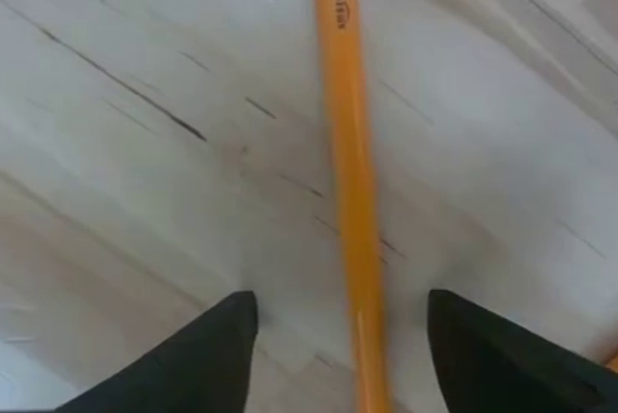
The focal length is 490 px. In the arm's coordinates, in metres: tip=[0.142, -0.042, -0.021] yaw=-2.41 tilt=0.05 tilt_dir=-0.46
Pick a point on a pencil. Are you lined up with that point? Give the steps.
Pencil: at (347, 189)
Spot straight below the gripper: (342, 303)
Gap right in the picture: about 0.001 m
Gap up in the picture: about 0.026 m
Picture right, in the arm's axes = (cos(yaw), sin(yaw)) = (cos(-2.41), sin(-2.41)) = (-0.744, -0.668)
Picture up, in the arm's axes = (-sin(yaw), cos(yaw)) = (0.668, -0.744)
Move = gap right * picture right + gap up * picture up = 0.001 * (-0.744, -0.668) + 0.026 * (0.668, -0.744) = (0.017, -0.020) m
Target = tip + move = (0.142, -0.042) + (0.017, -0.020) = (0.159, -0.062) m
Distance to move = sqrt(0.017^2 + (-0.020)^2) = 0.026 m
Lined up (within 0.02 m)? 0.026 >= 0.02, so no
